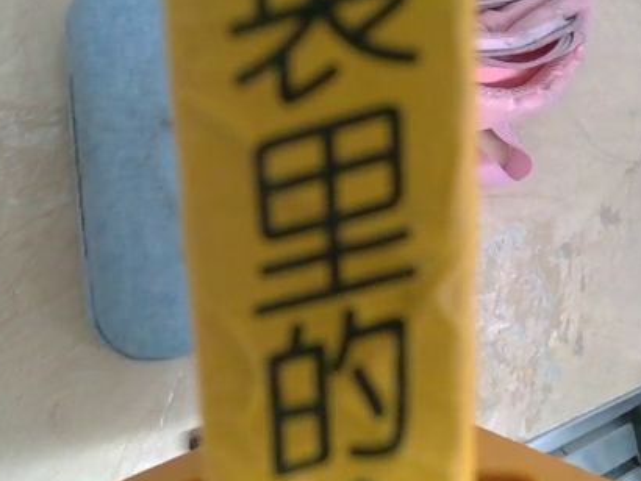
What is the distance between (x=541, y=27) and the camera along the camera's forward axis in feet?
1.074

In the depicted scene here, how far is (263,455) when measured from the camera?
48mm

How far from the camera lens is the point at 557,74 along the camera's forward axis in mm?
341

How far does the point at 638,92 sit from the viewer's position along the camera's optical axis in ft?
1.548

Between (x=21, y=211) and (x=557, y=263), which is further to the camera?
(x=557, y=263)

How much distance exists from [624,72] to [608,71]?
21mm

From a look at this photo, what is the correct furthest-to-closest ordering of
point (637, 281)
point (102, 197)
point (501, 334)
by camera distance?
point (637, 281) > point (501, 334) > point (102, 197)

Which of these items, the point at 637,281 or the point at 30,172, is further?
the point at 637,281

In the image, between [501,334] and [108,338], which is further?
[501,334]

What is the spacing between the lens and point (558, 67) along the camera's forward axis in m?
0.342

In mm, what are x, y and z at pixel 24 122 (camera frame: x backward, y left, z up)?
(-253, 122, 49)

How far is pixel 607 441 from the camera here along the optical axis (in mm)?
400

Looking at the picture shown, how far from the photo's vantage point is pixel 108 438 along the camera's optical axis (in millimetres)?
254

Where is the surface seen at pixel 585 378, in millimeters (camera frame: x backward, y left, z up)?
(-397, -174, -91)

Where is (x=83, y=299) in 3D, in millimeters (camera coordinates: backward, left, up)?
(-256, 98, -24)

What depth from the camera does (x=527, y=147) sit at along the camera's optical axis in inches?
15.67

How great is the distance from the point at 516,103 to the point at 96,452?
0.876ft

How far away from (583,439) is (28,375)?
32.7 cm

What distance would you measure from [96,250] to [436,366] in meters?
0.208

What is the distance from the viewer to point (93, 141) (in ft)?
0.764

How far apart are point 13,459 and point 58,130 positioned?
0.132m

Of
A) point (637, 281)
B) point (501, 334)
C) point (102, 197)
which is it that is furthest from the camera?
point (637, 281)

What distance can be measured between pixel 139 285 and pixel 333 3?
0.207m
